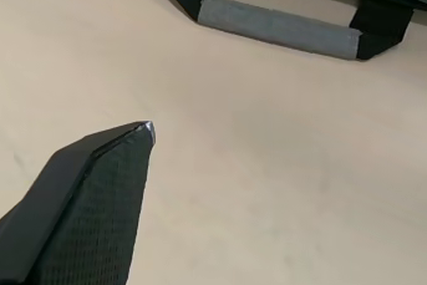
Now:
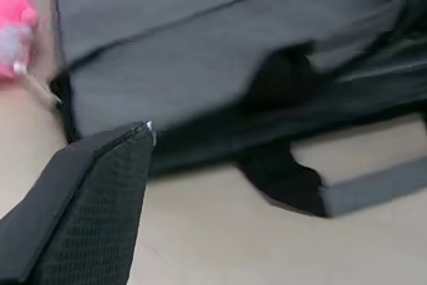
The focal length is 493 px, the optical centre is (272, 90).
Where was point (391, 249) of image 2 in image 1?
[399, 165]
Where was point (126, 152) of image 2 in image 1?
on the gripper
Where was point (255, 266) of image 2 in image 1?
[252, 151]
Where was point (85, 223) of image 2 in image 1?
on the gripper
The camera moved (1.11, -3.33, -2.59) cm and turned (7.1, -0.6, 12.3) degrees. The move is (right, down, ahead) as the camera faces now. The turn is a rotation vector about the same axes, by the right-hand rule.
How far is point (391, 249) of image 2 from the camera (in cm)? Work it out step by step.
Match in image 1: (399, 165)
Lens distortion: small
Without the rotation = (399, 165) rotated by (-7.1, 0.6, -12.3) degrees = (428, 198)
Parallax in y = 198 − 249 = -51 px
Pixels from centre = 198 − 90 = 108 px
Depth = (focal length × move down − pixels from centre × move ahead) / parallax = (493 × (-3.33) − 108 × (-2.59)) / (-51) = (-1641.69 − (-279.72)) / (-51) = -1361.97 / (-51) = 26.7 cm
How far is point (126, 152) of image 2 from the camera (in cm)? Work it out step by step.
Match in image 1: it moves with the camera, so can't triangulate
Depth by eye ≈ 8.6 cm
